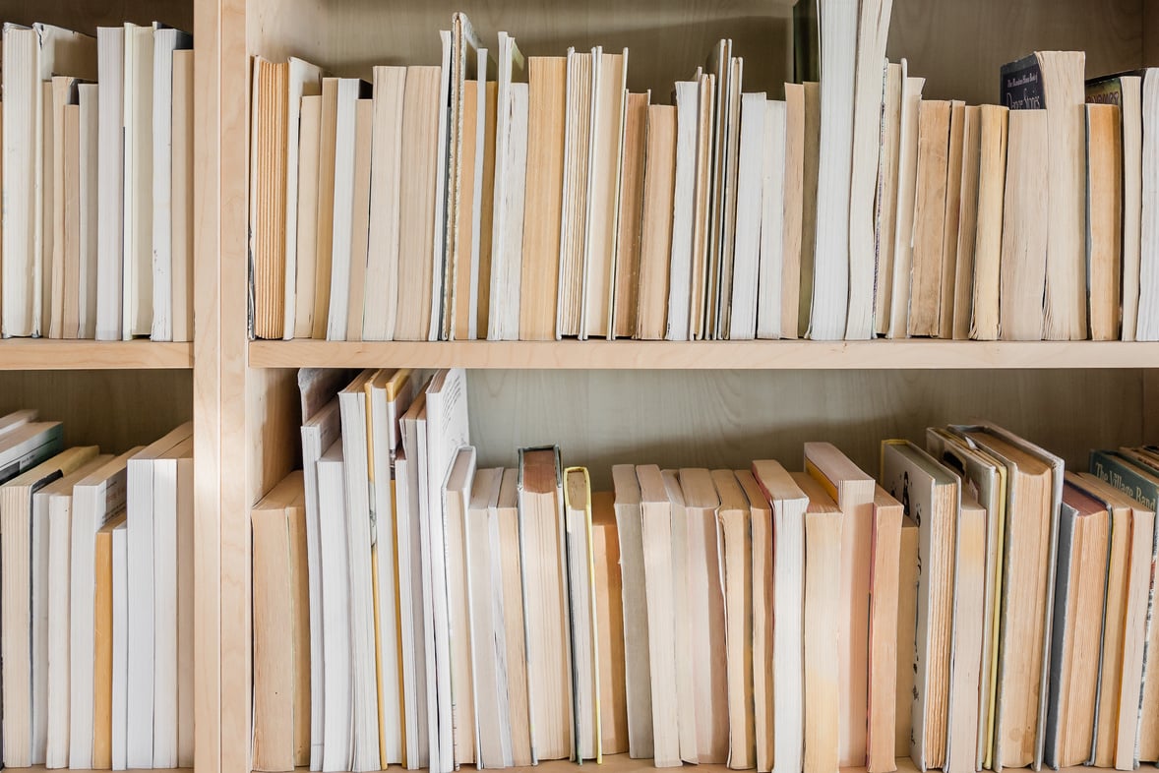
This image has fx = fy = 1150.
Operator: Give the depth of the book at (547, 604) relative to the camera. A rough figure will do.
Robot: 822 mm
Operator: What's the range from the camera to the point at (95, 315)? A rough figure will do.
Robot: 788 mm
Operator: How far into the scene is the cream colored book at (1026, 228), counting from the camera? A rough figure will do.
Robot: 788 mm
Operator: Estimate the camera's range to the point at (371, 344). A rough figure will do.
Robot: 779 mm
Operator: Estimate depth: the point at (221, 235). A rough figure will do.
Robot: 766 mm
Operator: Estimate how far from the lens the point at (725, 401) is. A rough figure will do.
Robot: 1011 mm
